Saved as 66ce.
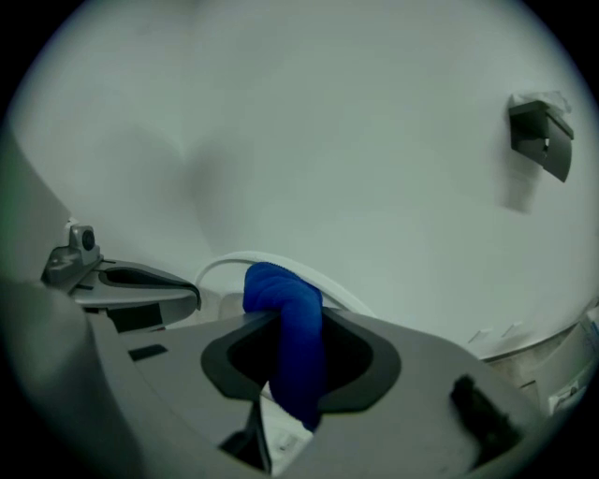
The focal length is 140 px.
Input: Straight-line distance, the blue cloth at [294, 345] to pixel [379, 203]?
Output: 27.9 centimetres
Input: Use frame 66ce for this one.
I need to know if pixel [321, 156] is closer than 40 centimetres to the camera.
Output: Yes
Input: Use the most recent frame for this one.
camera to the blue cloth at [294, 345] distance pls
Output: 8.5 centimetres
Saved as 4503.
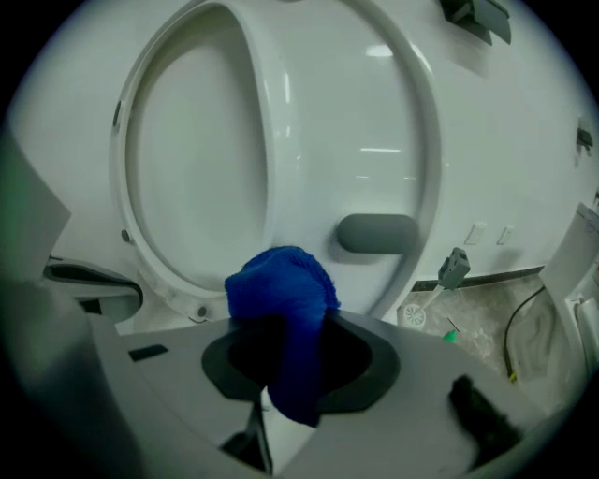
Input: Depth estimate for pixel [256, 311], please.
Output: 8.5 centimetres
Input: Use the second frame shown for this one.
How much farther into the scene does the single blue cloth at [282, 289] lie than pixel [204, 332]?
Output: 3.6 centimetres
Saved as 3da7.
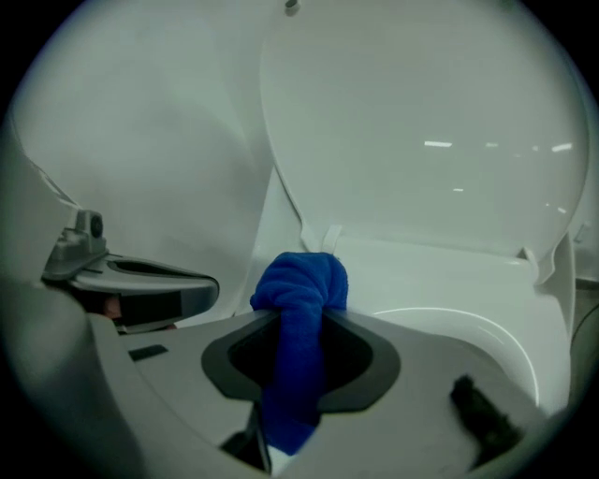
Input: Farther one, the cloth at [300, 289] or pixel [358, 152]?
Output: Pixel [358, 152]
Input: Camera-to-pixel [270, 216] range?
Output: 18.0 centimetres
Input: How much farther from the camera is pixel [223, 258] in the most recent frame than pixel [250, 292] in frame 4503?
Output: 43.0 centimetres
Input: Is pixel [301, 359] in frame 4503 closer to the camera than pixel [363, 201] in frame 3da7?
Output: Yes
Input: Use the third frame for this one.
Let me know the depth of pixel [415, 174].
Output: 10.3 centimetres
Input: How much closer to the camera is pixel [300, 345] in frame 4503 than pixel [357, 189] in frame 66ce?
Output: 18.6 centimetres
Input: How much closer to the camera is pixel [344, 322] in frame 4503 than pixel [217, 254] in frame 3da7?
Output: 41.8 centimetres
